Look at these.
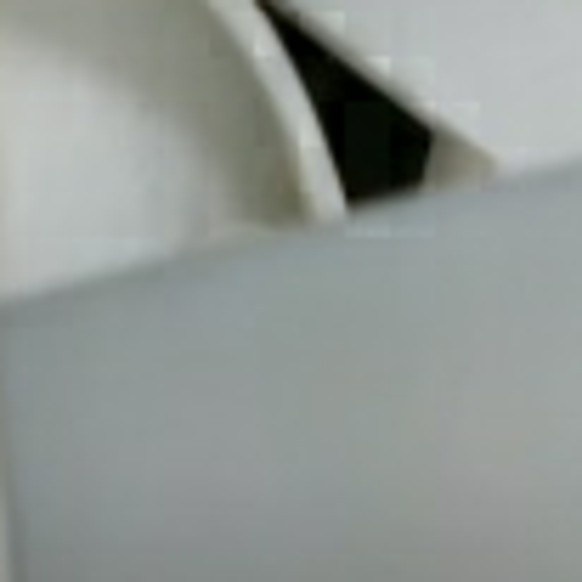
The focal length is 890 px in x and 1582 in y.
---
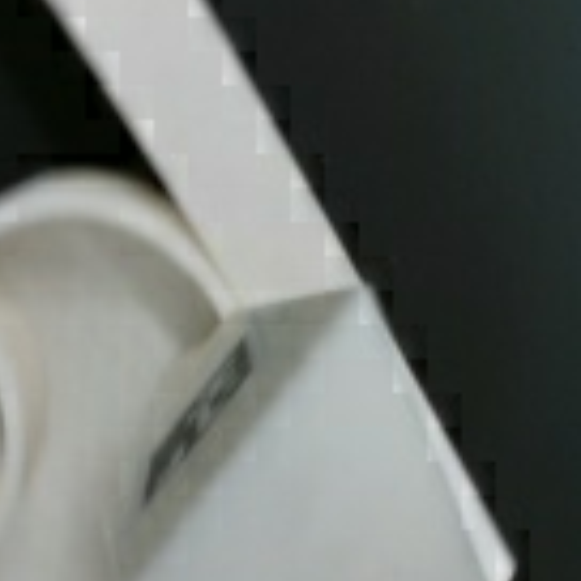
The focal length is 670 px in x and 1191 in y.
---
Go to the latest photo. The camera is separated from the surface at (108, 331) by 16.1cm.
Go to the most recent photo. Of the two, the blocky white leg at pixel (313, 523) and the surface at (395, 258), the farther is the surface at (395, 258).
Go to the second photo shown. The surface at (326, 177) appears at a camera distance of 17.2cm.
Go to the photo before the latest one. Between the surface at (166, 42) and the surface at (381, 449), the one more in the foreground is the surface at (381, 449).
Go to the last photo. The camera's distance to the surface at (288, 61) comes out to 16.8cm.
